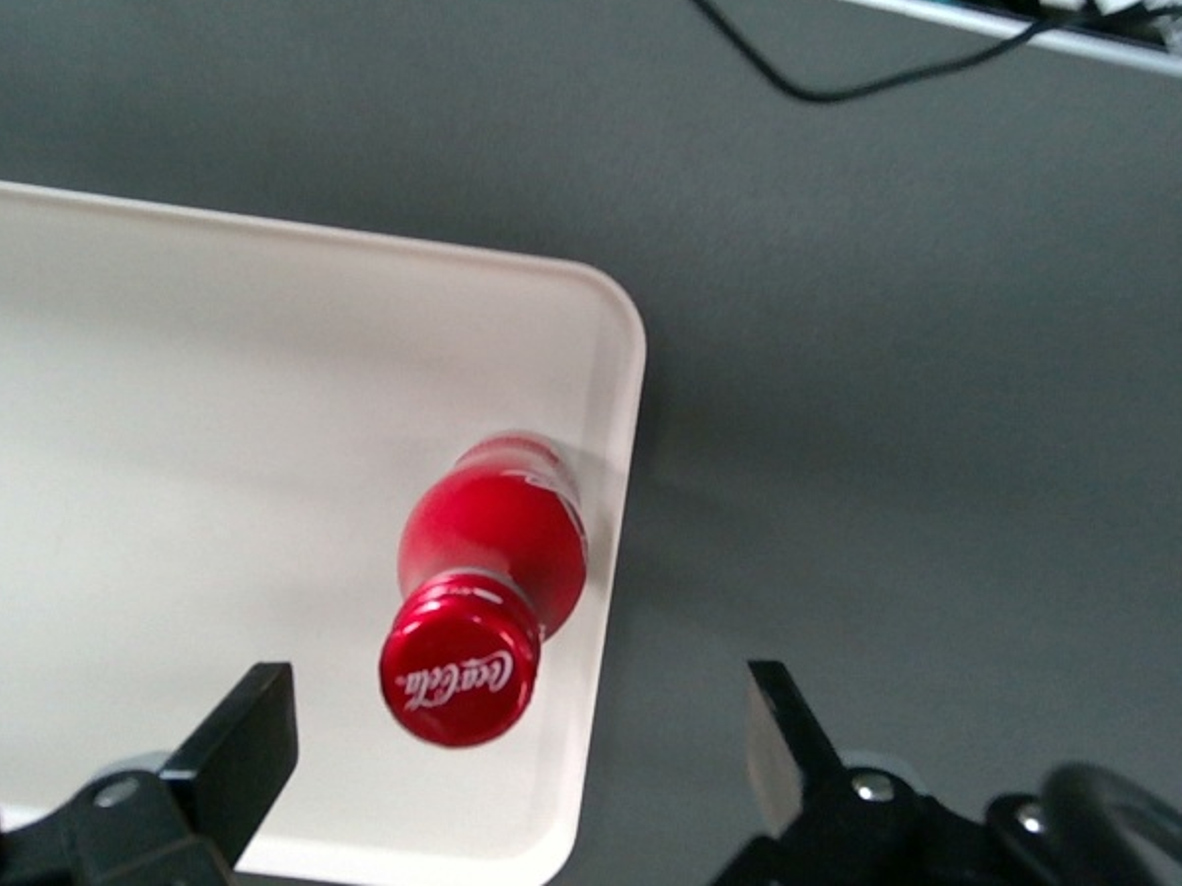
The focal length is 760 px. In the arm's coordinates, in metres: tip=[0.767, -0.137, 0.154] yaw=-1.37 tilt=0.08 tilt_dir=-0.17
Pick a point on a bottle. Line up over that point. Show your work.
Bottle: at (468, 589)
Going straight down, the gripper lands at: (511, 674)
Offset right in the picture ≈ -0.007 m
Offset up in the picture ≈ 0.020 m
Picture right, in the arm's axes = (cos(yaw), sin(yaw)) = (cos(-1.37), sin(-1.37)) = (0.199, -0.980)
Picture up, in the arm's axes = (-sin(yaw), cos(yaw)) = (0.980, 0.199)
Move = offset right × picture right + offset up × picture up = -0.007 × (0.199, -0.980) + 0.020 × (0.980, 0.199) = (0.018, 0.011) m
Goal = tip + move = (0.767, -0.137) + (0.018, 0.011) = (0.785, -0.126) m
Distance to move = √(0.018² + 0.011²) = 0.021 m
Lined up before moving (within 0.02 m)? 0.021 ≥ 0.02, so no
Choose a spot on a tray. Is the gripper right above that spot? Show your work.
Tray: at (192, 413)
Going straight down, the gripper lands at: (511, 674)
Offset right in the picture ≈ -0.130 m
Offset up in the picture ≈ 0.049 m
Picture right, in the arm's axes = (cos(yaw), sin(yaw)) = (cos(-1.37), sin(-1.37)) = (0.199, -0.980)
Picture up, in the arm's axes = (-sin(yaw), cos(yaw)) = (0.980, 0.199)
Move = offset right × picture right + offset up × picture up = -0.130 × (0.199, -0.980) + 0.049 × (0.980, 0.199) = (0.022, 0.137) m
Goal = tip + move = (0.767, -0.137) + (0.022, 0.137) = (0.789, 0.000) m
Distance to move = √(0.022² + 0.137²) = 0.139 m
Lined up (within 0.02 m)? 0.139 ≥ 0.02, so no
